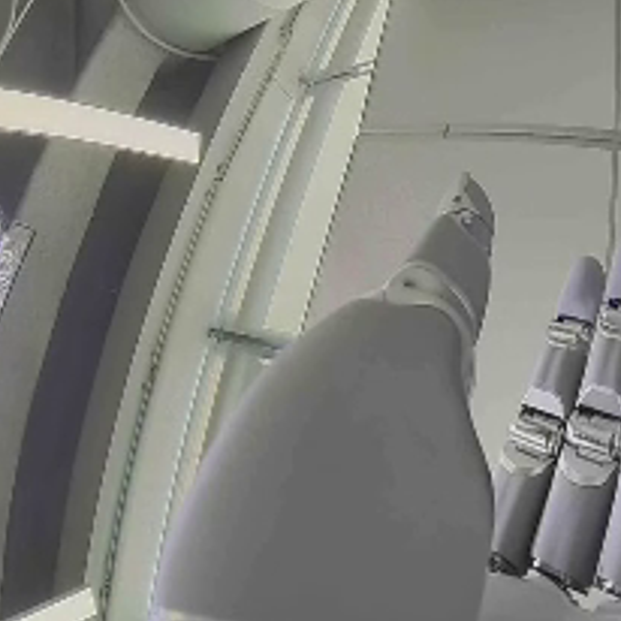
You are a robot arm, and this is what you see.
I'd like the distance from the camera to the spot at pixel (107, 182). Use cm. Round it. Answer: About 197 centimetres.
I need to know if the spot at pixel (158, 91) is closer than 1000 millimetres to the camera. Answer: Nope.
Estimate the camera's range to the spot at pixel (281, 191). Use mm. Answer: About 2025 millimetres.
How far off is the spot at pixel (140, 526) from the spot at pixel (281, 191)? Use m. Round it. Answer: About 1.41 metres.
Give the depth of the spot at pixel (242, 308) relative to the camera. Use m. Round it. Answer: About 1.97 metres.
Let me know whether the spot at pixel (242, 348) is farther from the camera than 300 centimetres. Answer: Nope.
